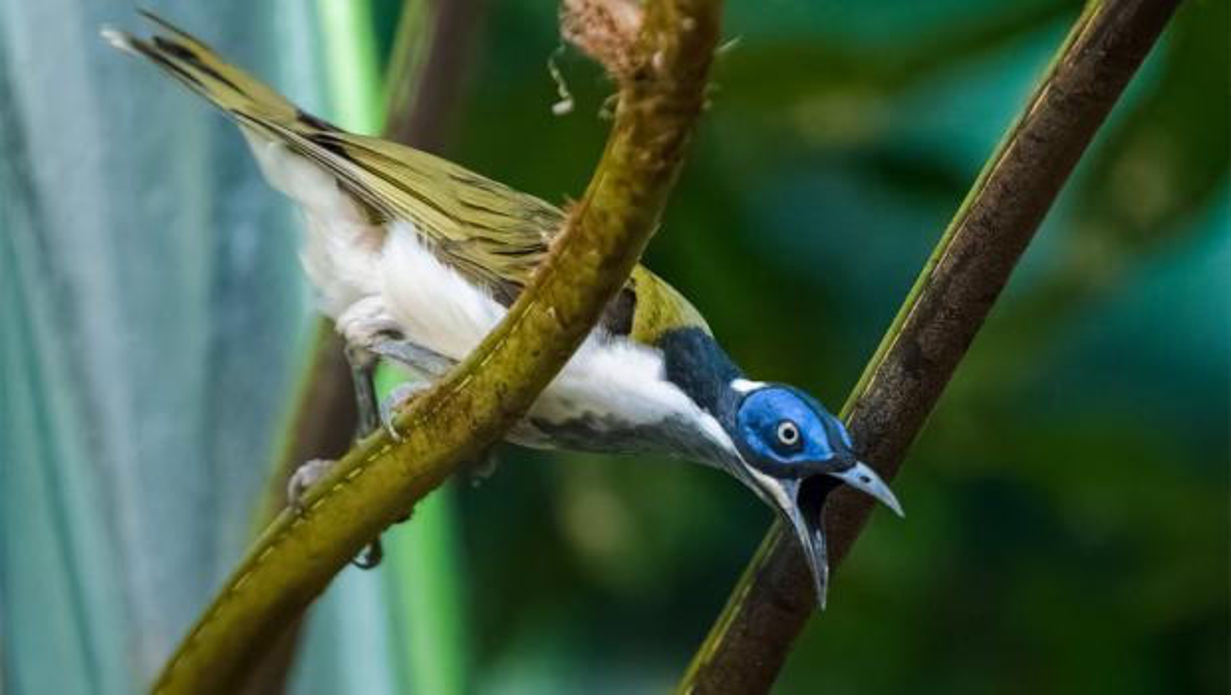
Q1. Say the depth of the bird. I need it in millimeters.
A1. The range from the camera to the bird is 836 mm.

Q2. Say the depth of point (316, 417). I need it in millimeters.
A2. The range from the camera to point (316, 417) is 917 mm.

Q3. Say the depth of point (687, 408). I need it in millimeters.
A3. The range from the camera to point (687, 408) is 802 mm.

Q4. Say the depth of point (435, 82). I need it in millimeters.
A4. The range from the camera to point (435, 82) is 954 mm.

Q5. Say the depth of point (380, 330). I need it in millimeters.
A5. The range from the camera to point (380, 330) is 842 mm.

Q6. Taking depth into account, what's the distance between the bird at (477, 263) and point (435, 82), in millimeters?
A6. Straight-line distance, the bird at (477, 263) to point (435, 82): 138 mm.

